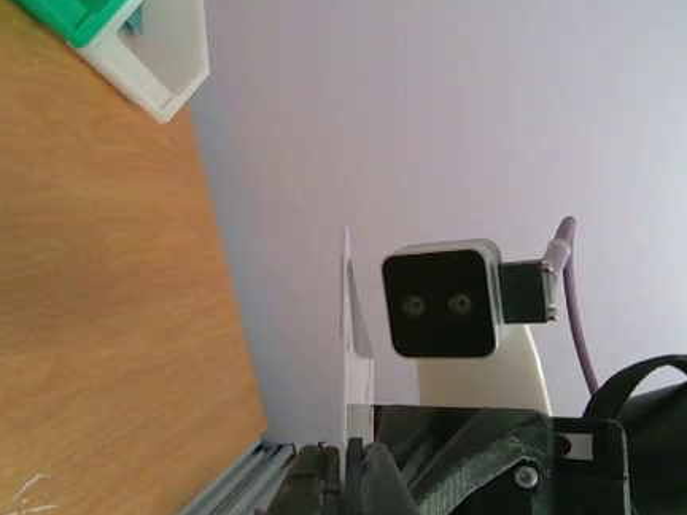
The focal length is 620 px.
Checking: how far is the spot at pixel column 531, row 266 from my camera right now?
around 23.0 cm
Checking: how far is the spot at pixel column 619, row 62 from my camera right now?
around 65.5 cm
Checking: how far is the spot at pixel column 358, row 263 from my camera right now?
around 72.9 cm
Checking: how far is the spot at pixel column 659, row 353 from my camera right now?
around 65.8 cm
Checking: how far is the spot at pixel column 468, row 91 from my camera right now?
around 69.5 cm
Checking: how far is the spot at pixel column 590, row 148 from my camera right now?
around 66.5 cm
